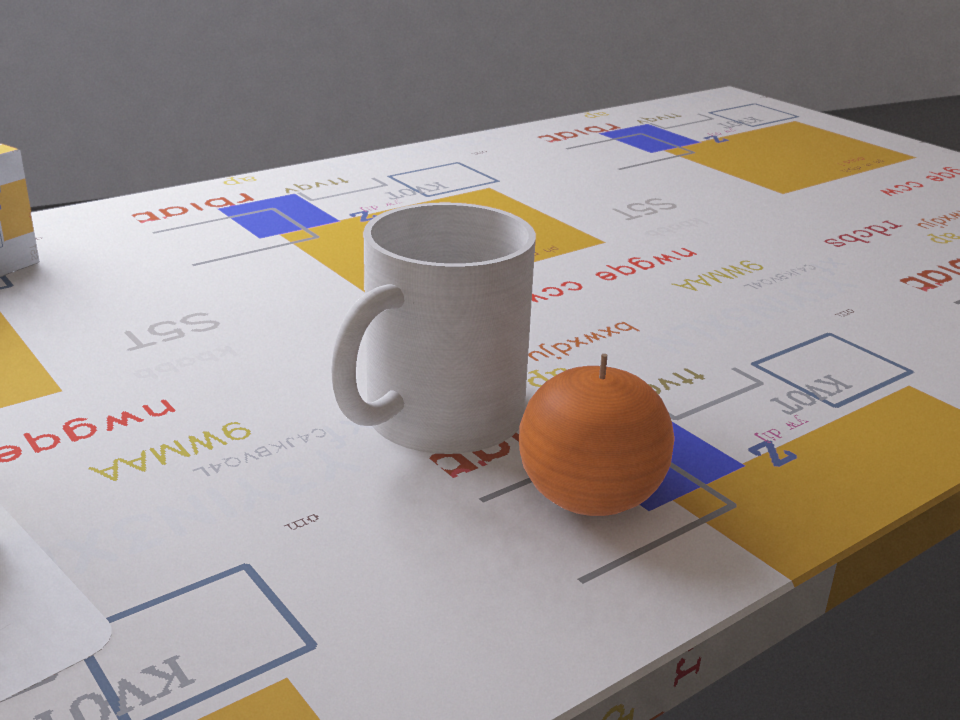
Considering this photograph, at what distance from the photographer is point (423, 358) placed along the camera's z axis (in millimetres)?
449

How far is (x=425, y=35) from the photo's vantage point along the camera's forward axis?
3.206m

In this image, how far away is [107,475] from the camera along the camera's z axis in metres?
0.447

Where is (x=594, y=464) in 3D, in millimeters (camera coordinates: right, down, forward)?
(43, 39, 401)

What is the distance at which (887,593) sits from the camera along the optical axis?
5.287ft

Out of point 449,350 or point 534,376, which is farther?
point 534,376

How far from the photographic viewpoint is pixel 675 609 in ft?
1.266

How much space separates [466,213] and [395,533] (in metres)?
0.156

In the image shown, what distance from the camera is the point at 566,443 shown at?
1.325 ft

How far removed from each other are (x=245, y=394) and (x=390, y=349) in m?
0.094

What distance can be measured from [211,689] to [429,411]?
15.7cm

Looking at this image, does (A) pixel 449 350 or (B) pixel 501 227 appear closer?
(A) pixel 449 350

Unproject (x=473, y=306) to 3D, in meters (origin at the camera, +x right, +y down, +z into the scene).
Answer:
(-0.003, -0.022, 0.438)

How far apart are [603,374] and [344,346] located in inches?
4.03

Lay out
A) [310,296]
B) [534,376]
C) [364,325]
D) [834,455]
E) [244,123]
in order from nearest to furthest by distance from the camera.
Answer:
1. [364,325]
2. [834,455]
3. [534,376]
4. [310,296]
5. [244,123]

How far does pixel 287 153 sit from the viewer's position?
3172 mm

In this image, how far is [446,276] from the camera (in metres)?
0.430

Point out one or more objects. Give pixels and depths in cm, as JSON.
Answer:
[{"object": "mug", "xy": [440, 328], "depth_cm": 44.1}]
